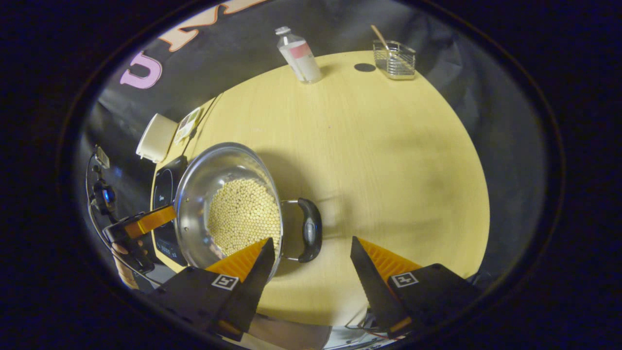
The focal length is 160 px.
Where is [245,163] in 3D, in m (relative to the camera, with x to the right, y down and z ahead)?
(-0.114, -0.030, 0.249)

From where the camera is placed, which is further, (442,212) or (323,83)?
(323,83)

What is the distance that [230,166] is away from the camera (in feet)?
0.86

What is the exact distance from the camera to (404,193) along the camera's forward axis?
0.20 meters

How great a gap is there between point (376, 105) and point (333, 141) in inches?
4.75

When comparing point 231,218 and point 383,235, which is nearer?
point 383,235

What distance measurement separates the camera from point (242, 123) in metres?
0.34

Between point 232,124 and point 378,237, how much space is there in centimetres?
43.2

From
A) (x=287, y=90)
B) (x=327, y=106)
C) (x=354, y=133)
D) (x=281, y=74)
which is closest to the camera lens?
(x=354, y=133)

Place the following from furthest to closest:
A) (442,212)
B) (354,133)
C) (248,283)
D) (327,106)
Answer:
(327,106), (354,133), (442,212), (248,283)

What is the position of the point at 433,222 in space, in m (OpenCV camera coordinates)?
(0.179, 0.073, 0.168)

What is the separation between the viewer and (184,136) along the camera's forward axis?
42.7 centimetres

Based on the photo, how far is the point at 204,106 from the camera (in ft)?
1.55

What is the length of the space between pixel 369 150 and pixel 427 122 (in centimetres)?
13.9

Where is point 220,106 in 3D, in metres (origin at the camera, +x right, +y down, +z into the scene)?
(-0.318, -0.287, 0.419)

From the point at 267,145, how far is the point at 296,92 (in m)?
0.17

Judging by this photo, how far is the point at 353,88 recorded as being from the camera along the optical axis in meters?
0.27

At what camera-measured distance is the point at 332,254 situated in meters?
0.20

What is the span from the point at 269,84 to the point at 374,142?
359mm

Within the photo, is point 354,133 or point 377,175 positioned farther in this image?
point 354,133

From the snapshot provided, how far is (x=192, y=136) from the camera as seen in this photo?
377 mm

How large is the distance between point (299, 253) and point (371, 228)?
115mm

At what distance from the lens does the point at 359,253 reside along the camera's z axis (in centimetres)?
11.6
